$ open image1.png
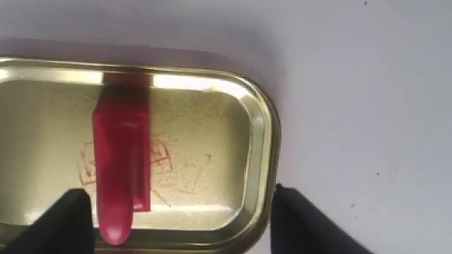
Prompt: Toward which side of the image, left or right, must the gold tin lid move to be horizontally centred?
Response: right

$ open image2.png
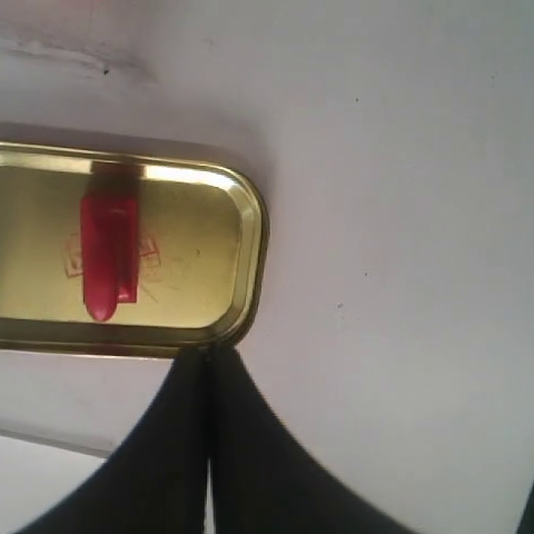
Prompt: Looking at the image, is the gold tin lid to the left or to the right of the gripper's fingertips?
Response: left

